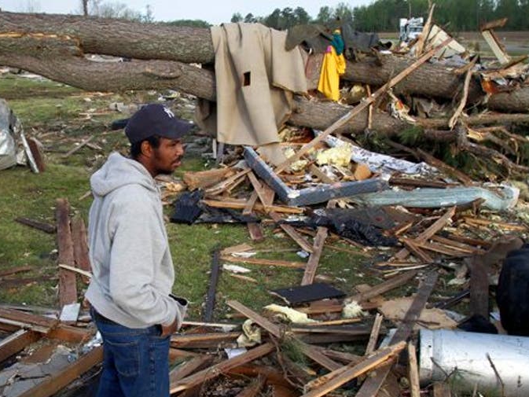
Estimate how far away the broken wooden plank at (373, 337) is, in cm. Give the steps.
Edge pixels: (380, 314), (368, 355)
Real size ~ 34.8 cm
Size in pixels = sqrt((380 - 368)**2 + (355 - 314)**2) = 43 px
Focal length ~ 590 px
Depth = focal length * real size / size in pixels = 590 * 34.8 / 43 = 477.5 cm
